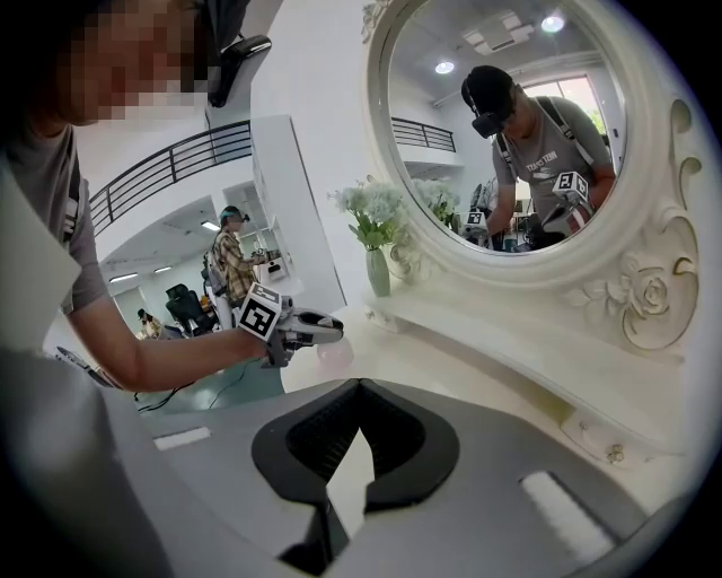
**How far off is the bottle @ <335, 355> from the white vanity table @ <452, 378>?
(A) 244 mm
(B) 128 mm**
A

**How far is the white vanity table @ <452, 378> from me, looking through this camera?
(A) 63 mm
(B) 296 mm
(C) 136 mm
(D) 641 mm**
B

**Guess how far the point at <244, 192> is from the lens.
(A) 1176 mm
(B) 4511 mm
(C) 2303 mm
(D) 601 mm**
C

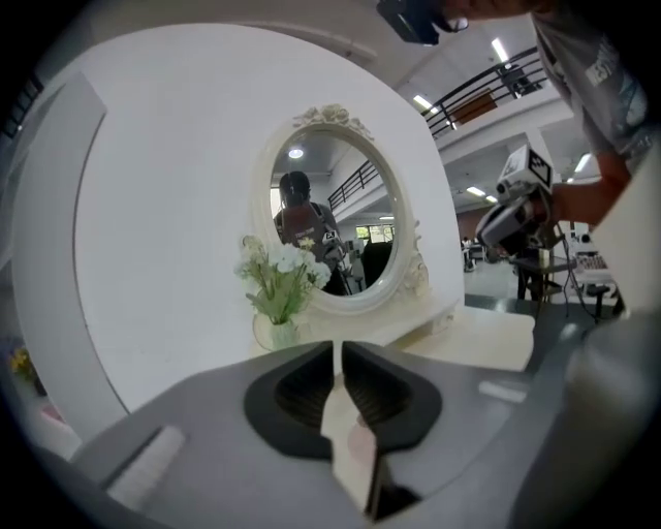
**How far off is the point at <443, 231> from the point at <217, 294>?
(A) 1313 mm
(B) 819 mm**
B

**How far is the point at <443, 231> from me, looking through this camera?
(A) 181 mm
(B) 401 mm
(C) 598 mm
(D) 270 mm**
C

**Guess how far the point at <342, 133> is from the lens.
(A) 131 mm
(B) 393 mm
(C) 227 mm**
B

